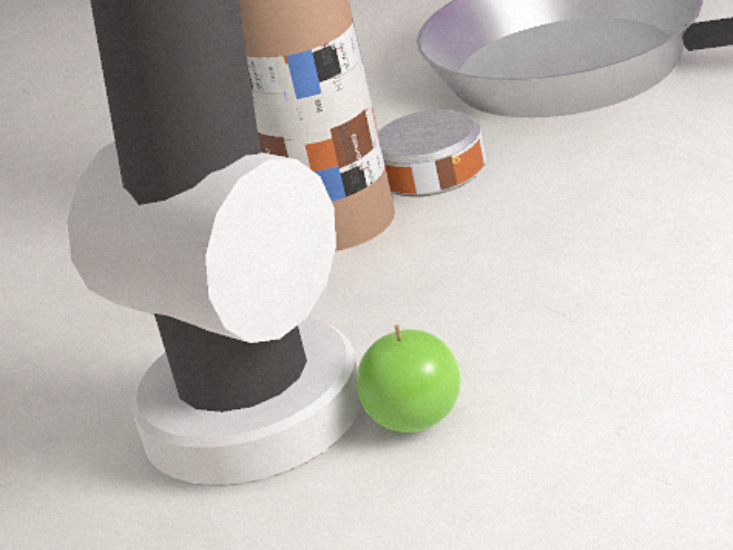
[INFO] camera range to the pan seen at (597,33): 1.46 m
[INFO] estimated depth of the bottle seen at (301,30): 1.14 m
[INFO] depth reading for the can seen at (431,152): 1.25 m
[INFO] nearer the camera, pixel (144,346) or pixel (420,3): Pixel (144,346)
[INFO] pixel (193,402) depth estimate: 1.01 m
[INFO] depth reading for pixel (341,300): 1.16 m
